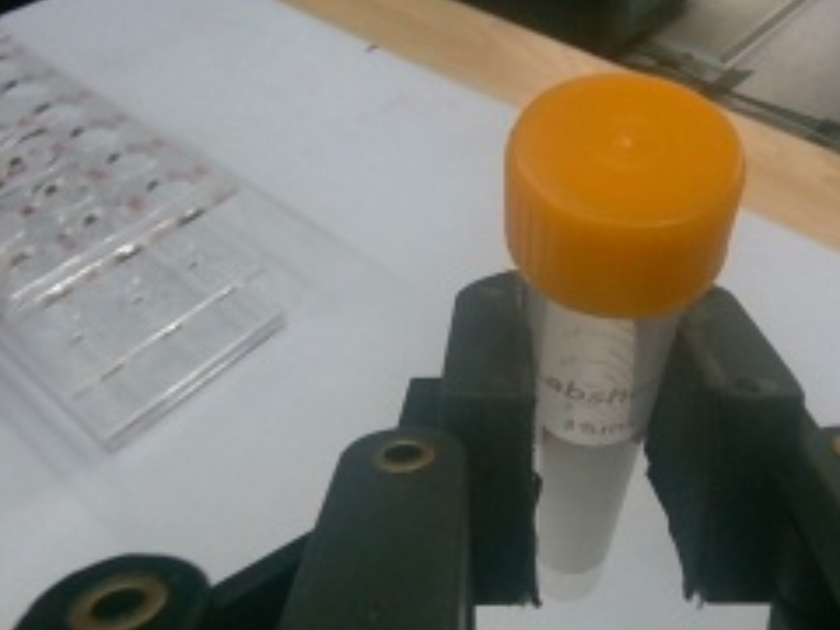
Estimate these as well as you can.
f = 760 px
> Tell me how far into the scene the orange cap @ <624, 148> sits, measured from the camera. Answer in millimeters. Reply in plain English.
The orange cap @ <624, 148> sits 60 millimeters from the camera.
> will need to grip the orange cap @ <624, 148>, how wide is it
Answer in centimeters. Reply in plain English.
The orange cap @ <624, 148> measures 1.8 centimeters across.
